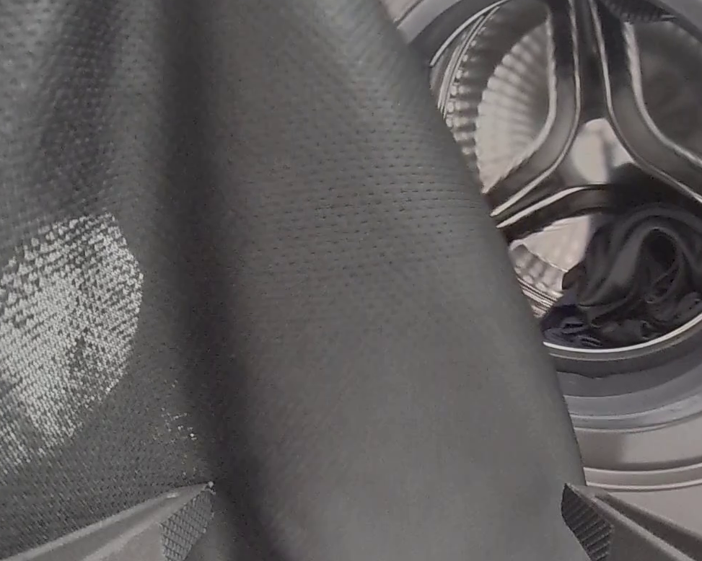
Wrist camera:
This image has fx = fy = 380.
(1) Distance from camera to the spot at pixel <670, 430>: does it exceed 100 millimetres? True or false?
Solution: true
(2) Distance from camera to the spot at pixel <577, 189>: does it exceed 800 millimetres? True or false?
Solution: false
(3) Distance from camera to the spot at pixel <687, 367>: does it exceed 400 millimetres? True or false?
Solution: false
